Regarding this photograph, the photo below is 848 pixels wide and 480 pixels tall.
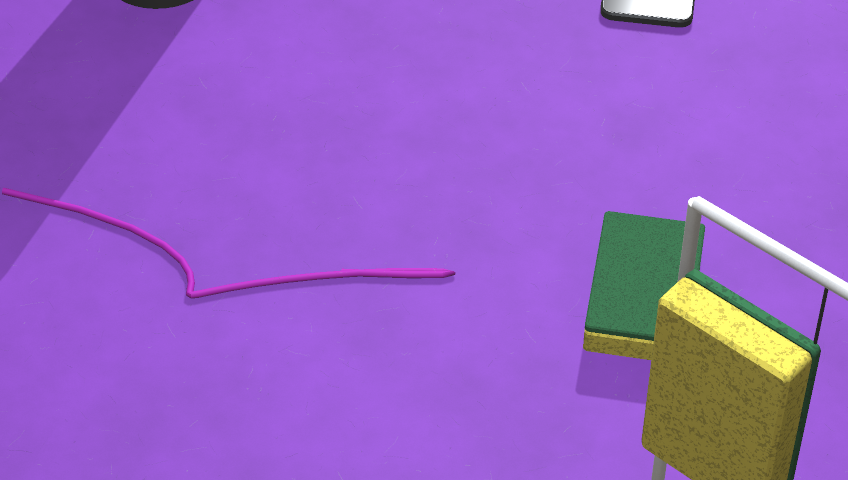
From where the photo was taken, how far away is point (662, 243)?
144.1 centimetres

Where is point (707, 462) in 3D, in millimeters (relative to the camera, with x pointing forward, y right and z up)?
(1026, 134, -105)

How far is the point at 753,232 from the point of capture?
37.19 inches

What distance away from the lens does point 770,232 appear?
58.44 inches

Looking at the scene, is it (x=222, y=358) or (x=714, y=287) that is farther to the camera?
(x=222, y=358)

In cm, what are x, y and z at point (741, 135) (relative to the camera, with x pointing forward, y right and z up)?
(154.8, 22.6, 7.4)

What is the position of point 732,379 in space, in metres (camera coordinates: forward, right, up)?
(0.974, 0.138, -0.063)

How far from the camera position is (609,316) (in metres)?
1.398

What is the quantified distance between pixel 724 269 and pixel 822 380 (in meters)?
0.110

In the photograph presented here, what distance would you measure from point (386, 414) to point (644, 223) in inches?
8.80

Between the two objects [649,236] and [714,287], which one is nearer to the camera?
[714,287]

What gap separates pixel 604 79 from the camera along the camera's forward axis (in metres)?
1.587

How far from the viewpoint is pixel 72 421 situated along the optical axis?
1.373 meters

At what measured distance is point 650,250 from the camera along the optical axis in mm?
1437

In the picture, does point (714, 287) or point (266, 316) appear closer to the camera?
point (714, 287)

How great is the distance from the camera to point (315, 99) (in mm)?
1572

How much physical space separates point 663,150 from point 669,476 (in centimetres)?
28.5

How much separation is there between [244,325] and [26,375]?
0.473ft

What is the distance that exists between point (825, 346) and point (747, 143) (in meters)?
0.190

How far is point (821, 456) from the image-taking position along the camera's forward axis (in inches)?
53.38

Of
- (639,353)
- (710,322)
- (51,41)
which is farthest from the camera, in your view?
(51,41)

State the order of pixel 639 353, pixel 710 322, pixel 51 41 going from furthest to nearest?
pixel 51 41 → pixel 639 353 → pixel 710 322

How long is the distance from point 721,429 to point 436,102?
0.611 m
